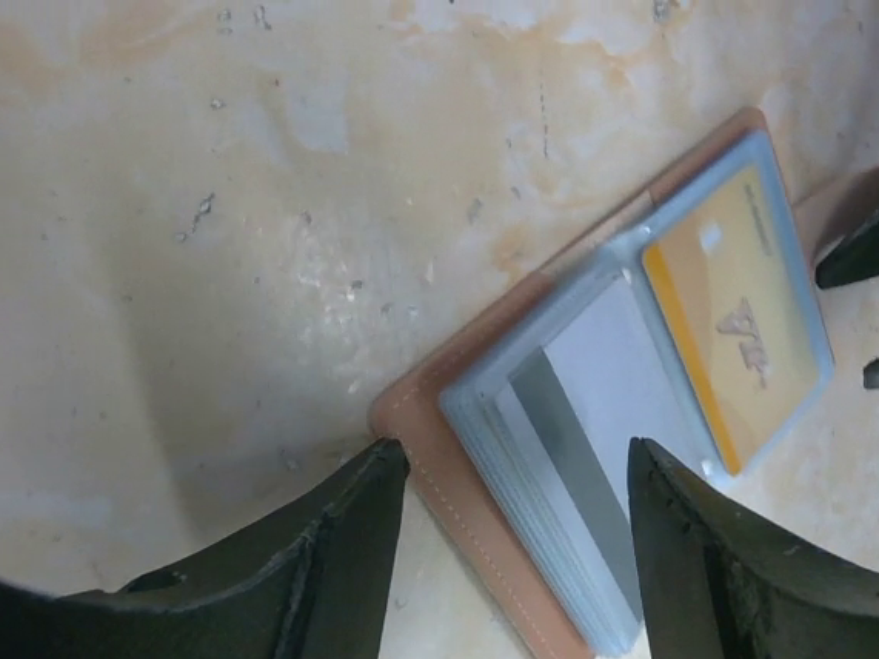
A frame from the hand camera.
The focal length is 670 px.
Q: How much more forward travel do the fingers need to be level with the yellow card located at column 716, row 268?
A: 2.6 inches.
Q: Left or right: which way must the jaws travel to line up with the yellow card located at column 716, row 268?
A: Right.
